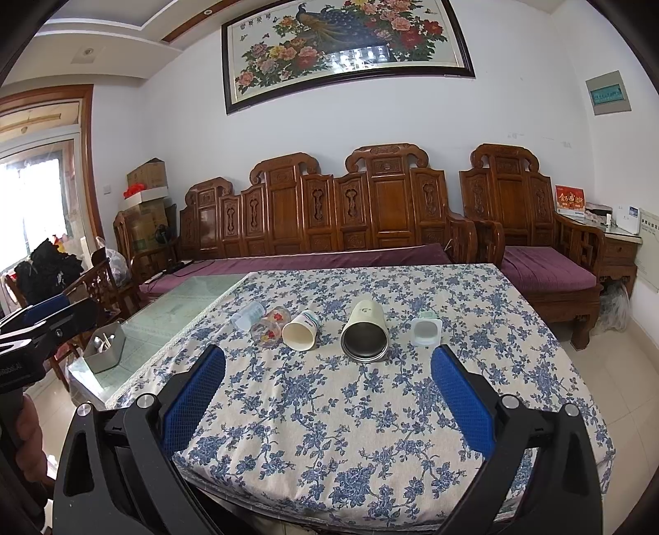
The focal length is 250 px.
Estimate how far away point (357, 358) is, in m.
0.478
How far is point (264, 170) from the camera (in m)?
1.661
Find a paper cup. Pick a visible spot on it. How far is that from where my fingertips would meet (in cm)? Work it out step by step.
Where the fingertips would meet: at (330, 347), depth ≈ 12.9 cm
Paper cup: at (298, 335), depth ≈ 53.4 cm
Ahead = object depth − fingertip depth = 53.4 − 12.9 = 40.5 cm
Right of the fingertips ≈ -6.4 cm
Down from the fingertips ≈ 8.8 cm
Straight-line distance = √(ahead² + right² + down²) = √(40.5² + (-6.4)² + 8.8²) = 41.9 cm
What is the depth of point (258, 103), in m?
1.508
